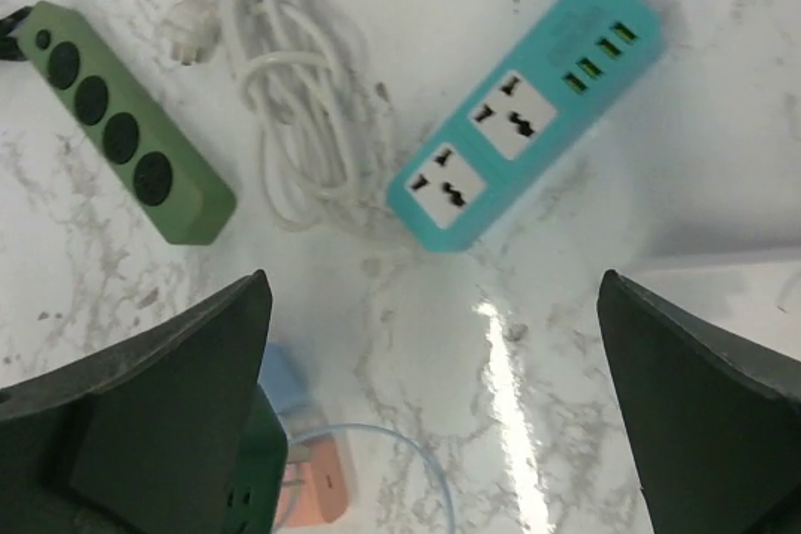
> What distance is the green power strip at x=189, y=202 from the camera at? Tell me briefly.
It's 37.8 centimetres away.
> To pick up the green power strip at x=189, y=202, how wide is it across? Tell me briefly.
Approximately 5.2 centimetres.
